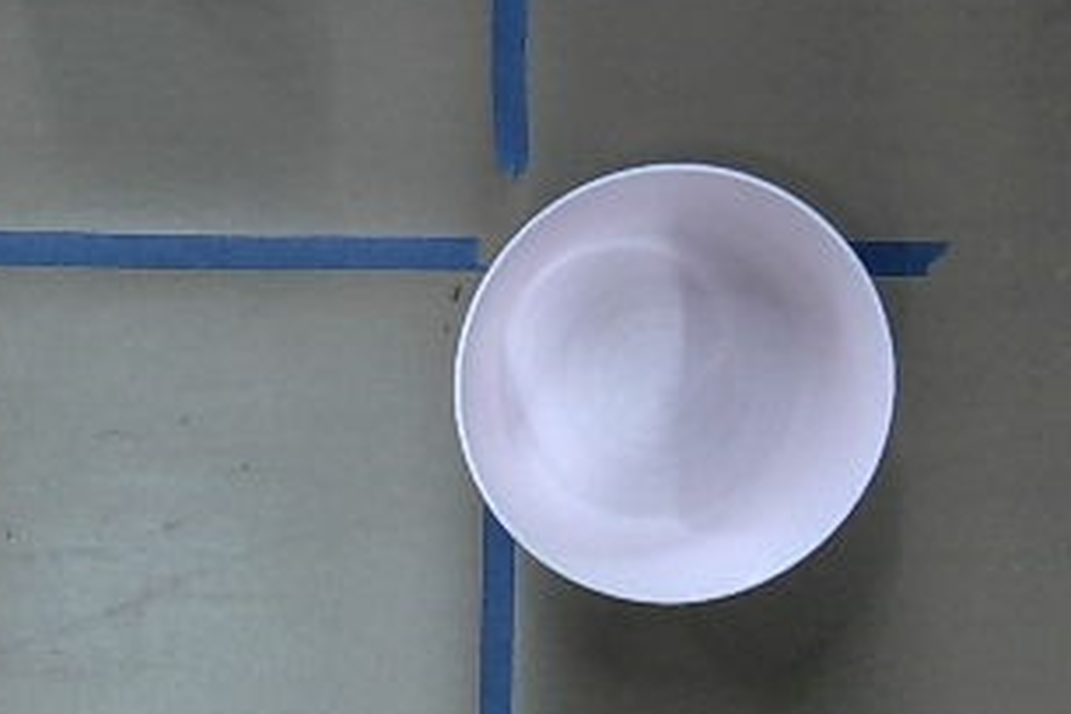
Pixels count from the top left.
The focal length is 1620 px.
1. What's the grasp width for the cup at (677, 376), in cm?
About 11.9 cm across.
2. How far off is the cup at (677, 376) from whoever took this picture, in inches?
Roughly 18.9 in from the viewpoint.
